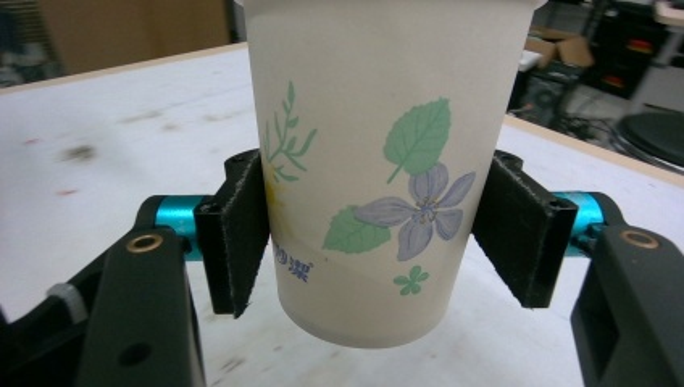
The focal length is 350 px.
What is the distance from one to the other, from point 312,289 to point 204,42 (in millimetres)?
1949

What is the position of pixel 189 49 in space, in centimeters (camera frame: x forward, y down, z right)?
(171.7, -70.8, -75.1)

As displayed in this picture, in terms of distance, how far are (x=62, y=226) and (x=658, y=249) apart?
285mm

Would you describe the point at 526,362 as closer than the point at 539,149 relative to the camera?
Yes

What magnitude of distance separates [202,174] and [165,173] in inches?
1.13

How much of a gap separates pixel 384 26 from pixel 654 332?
0.062 m

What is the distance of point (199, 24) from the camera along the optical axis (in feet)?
5.558

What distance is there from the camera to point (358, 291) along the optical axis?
0.088 metres

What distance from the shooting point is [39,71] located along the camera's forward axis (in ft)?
5.282

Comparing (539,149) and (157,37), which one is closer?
(539,149)

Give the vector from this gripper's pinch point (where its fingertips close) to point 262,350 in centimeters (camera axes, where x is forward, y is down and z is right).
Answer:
(5.2, 6.8, -4.6)

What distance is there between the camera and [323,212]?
3.21 inches

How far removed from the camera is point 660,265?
60mm

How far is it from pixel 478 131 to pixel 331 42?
0.037m

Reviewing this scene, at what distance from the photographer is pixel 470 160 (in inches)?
3.16

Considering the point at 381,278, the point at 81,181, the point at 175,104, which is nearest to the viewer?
the point at 381,278

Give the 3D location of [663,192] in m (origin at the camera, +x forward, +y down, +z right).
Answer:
(0.282, 0.000, 0.261)

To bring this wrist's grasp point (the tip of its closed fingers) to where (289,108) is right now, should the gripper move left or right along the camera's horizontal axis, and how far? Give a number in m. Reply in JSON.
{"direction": "left", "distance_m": 0.020}

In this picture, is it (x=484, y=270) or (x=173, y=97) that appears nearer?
(x=484, y=270)

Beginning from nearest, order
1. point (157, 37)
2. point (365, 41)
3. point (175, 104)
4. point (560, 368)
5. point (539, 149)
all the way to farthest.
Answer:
1. point (365, 41)
2. point (560, 368)
3. point (539, 149)
4. point (175, 104)
5. point (157, 37)

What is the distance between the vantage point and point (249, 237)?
0.085 metres

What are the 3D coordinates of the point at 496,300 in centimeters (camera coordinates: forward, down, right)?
(19.3, 6.0, 8.5)

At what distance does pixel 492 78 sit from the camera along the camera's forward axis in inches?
2.85

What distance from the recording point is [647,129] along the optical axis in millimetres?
870

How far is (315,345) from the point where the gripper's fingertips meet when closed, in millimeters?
89

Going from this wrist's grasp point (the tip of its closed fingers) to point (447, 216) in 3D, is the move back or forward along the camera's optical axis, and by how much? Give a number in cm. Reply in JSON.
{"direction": "back", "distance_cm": 2.8}

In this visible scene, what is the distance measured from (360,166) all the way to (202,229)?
3.6 cm
